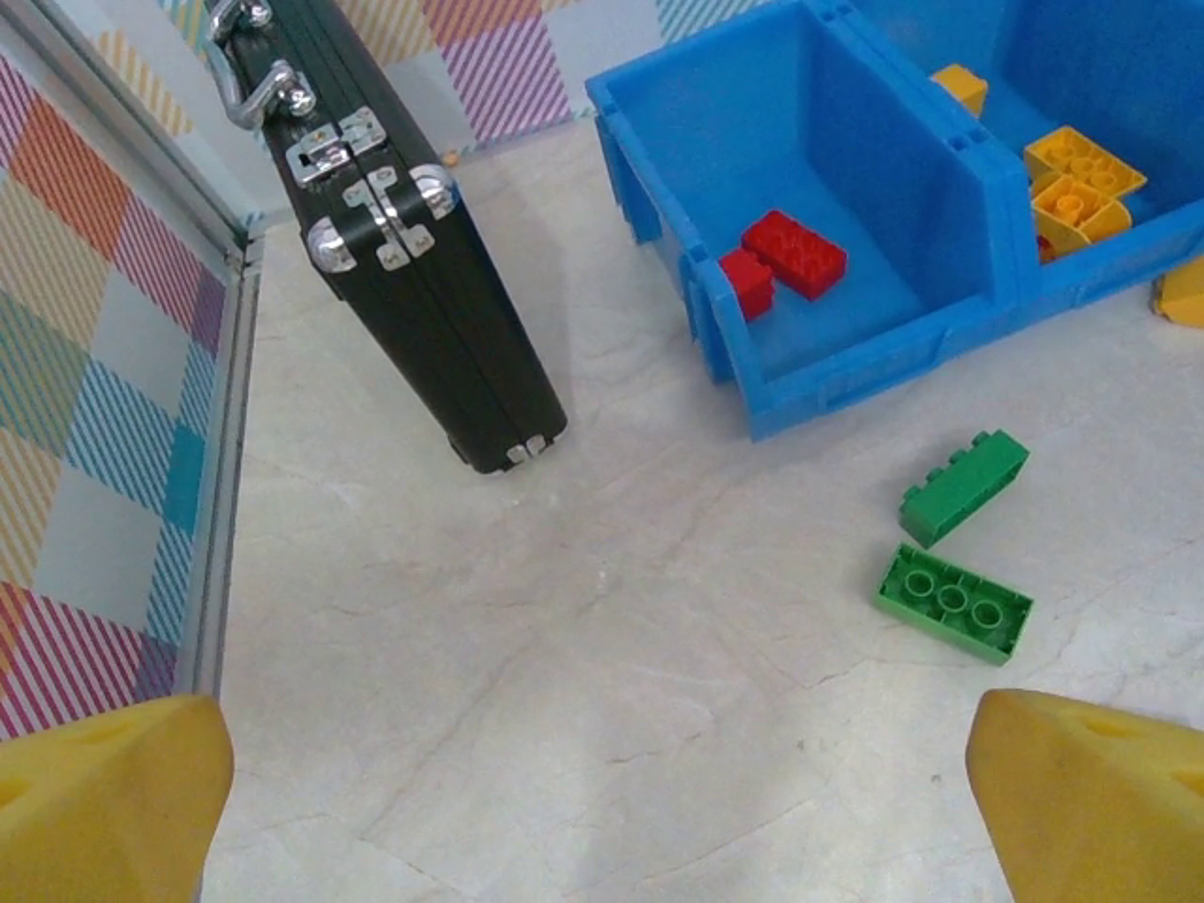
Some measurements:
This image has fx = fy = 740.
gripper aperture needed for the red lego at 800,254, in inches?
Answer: 1.4
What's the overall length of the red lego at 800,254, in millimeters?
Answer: 68
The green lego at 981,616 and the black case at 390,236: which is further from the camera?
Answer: green lego
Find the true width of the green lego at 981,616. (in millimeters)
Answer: 36
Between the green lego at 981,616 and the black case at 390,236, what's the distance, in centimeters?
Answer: 32.0
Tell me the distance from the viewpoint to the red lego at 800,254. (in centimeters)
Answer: 47.1
